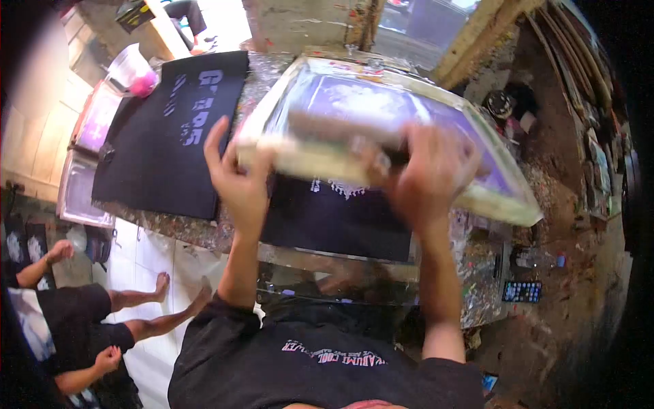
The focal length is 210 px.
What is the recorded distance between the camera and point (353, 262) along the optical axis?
0.49 m

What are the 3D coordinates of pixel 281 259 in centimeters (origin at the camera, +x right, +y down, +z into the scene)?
(-9.0, 13.5, 48.1)

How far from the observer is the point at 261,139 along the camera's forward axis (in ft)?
0.76

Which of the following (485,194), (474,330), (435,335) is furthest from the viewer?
(474,330)

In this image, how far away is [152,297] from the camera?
36.04 inches

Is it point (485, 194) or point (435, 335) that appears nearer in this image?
point (485, 194)

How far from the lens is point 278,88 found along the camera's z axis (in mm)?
320

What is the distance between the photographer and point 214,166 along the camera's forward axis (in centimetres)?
24.4

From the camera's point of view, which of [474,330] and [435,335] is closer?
[435,335]

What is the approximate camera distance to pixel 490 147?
37.7cm

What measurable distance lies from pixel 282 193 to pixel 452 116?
0.51m

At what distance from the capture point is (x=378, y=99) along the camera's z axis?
1.406 feet

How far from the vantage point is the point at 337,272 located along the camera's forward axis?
48.6cm

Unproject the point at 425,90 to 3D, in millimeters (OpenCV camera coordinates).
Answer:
(311, -329, 493)

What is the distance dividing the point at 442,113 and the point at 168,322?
1.21m

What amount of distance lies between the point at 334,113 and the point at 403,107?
0.612ft

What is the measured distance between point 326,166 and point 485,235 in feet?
1.89

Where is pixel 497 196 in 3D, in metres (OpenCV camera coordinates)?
(0.270, -0.009, 0.232)

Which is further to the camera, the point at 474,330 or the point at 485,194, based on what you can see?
the point at 474,330

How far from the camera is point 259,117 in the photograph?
0.842 ft

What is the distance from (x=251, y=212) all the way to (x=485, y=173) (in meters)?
0.44

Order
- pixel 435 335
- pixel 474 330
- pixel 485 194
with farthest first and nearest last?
pixel 474 330
pixel 435 335
pixel 485 194

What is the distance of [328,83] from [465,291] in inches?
26.62
